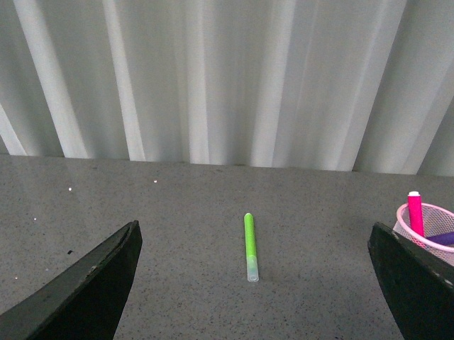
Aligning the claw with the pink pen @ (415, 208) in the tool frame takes 0.243 m to the right and 0.158 m down.
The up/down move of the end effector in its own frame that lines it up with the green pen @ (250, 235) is 0.250 m down.
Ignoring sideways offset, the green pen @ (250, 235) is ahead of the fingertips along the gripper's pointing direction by 0.274 m.
